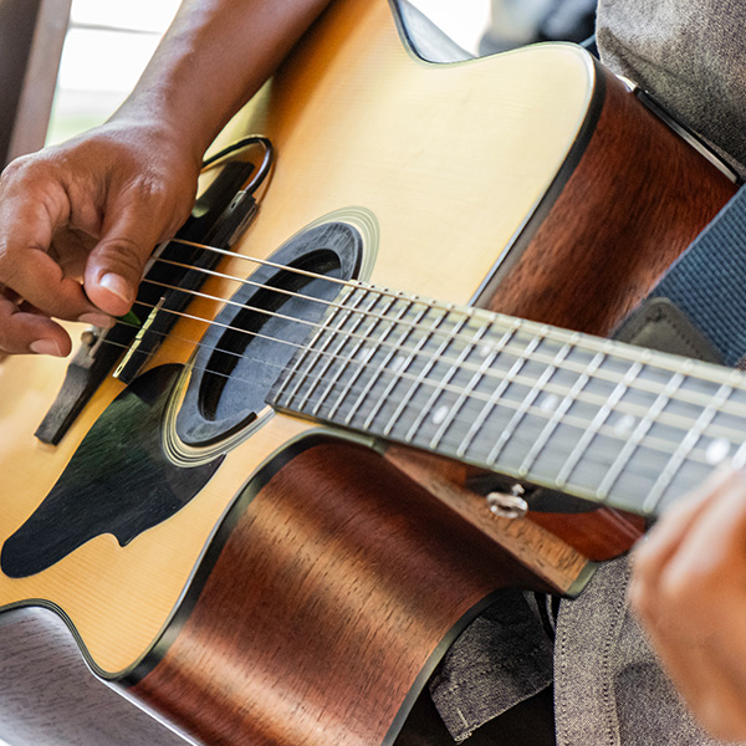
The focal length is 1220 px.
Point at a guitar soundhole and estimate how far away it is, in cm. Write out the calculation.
Pixel: (264, 332)
Opposite edges: (184, 442), (343, 223)
Apparent size = sqrt((343 - 184)^2 + (442 - 223)^2) = 271 px
Physical size ≈ 10.2 cm
Depth = focal length * physical size / apparent size = 1220 * 10.2 / 271 = 45.9 cm
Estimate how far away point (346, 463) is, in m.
0.402
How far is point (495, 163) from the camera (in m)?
0.422
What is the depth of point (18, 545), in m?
0.490
